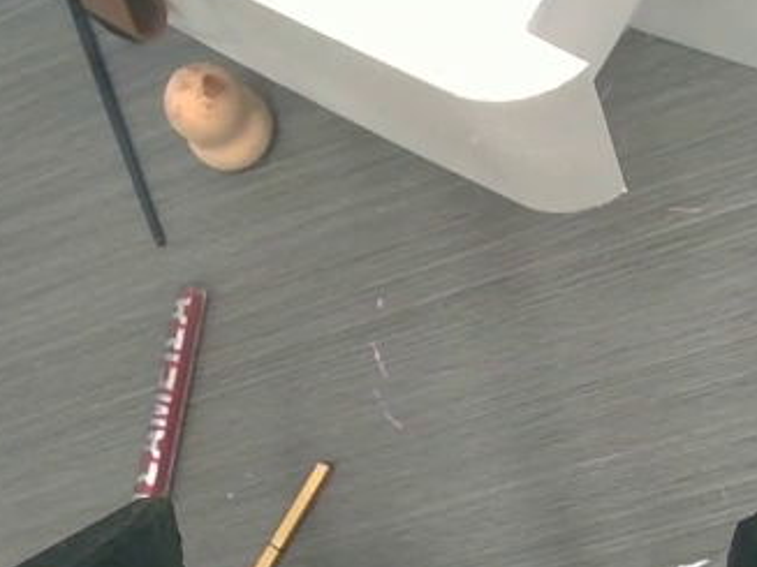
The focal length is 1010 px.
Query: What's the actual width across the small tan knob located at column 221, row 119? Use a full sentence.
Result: Edge to edge, the small tan knob located at column 221, row 119 spans 3.4 cm.
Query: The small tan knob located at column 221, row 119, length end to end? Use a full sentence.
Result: The estimated length of the small tan knob located at column 221, row 119 is 4.8 cm.
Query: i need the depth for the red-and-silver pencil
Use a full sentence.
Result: From where the picture was taken, the red-and-silver pencil is about 43.3 cm away.
